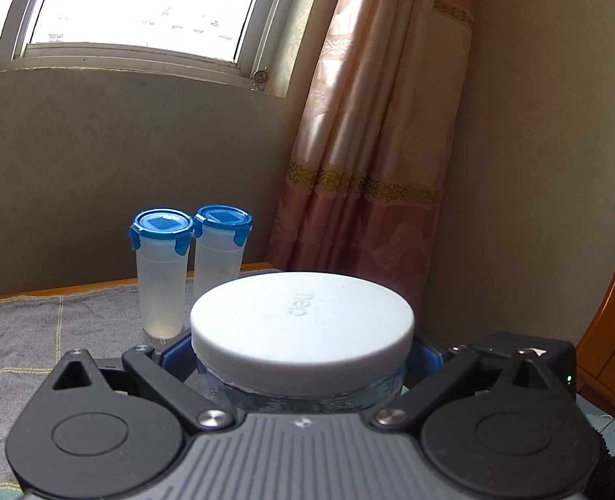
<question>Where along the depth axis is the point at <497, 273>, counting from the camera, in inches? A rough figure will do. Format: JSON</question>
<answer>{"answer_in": 37}</answer>
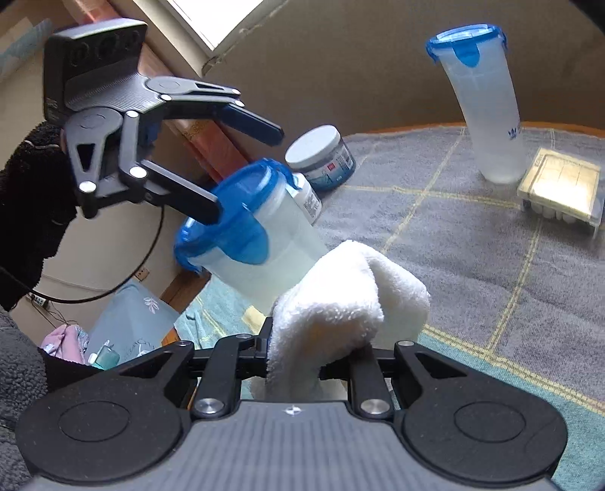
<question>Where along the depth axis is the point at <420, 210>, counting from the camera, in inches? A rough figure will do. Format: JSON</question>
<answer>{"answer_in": 12}</answer>
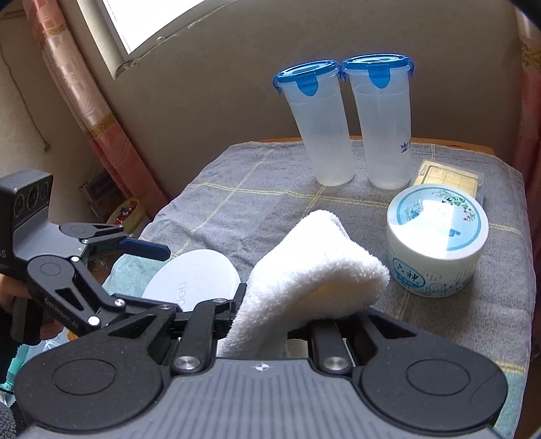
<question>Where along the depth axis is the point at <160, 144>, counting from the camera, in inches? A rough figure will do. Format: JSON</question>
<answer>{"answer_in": 43}</answer>
